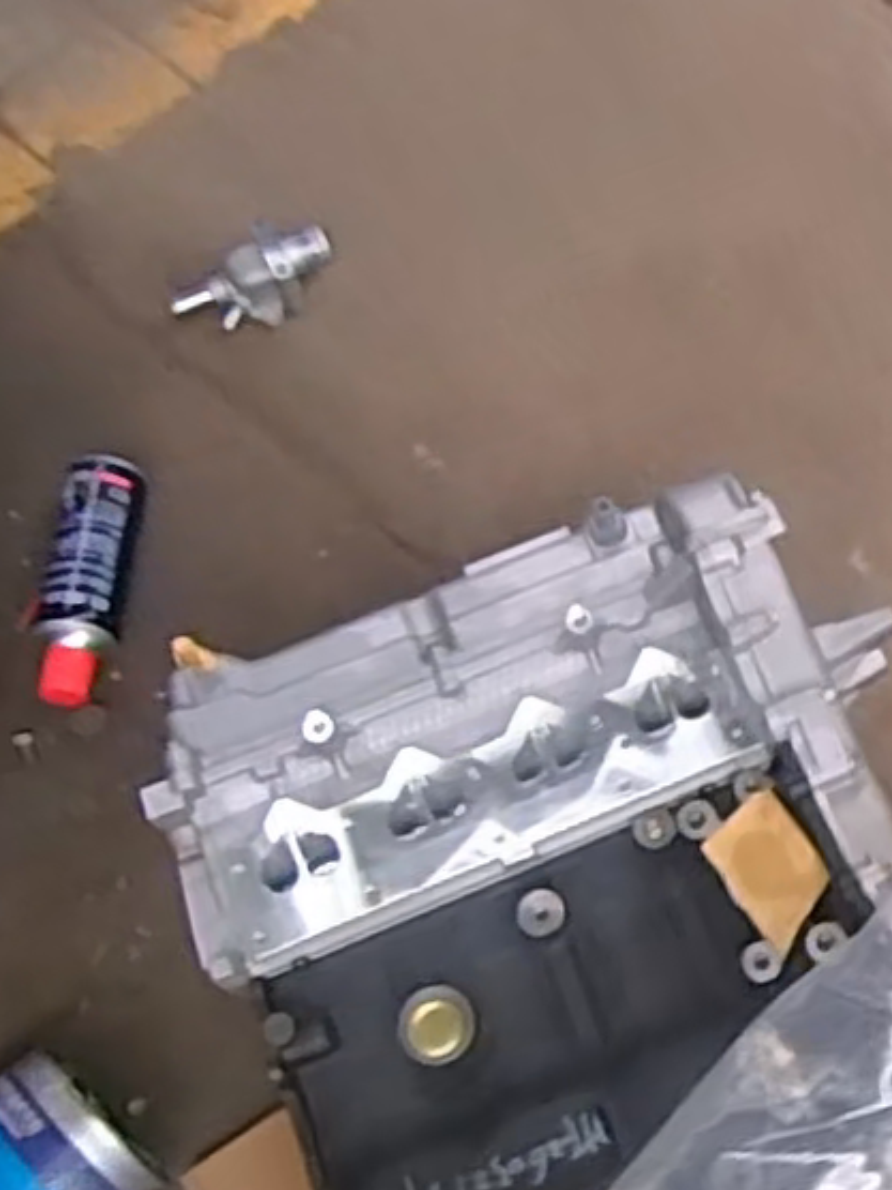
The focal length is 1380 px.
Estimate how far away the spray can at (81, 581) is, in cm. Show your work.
Edge pixels: (110, 455), (58, 708)
Physical size: about 19.2 cm
Size in pixels = sqrt((110 - 58)^2 + (708 - 455)^2) = 258 px
Depth = focal length * physical size / size in pixels = 1380 * 19.2 / 258 = 102.7 cm
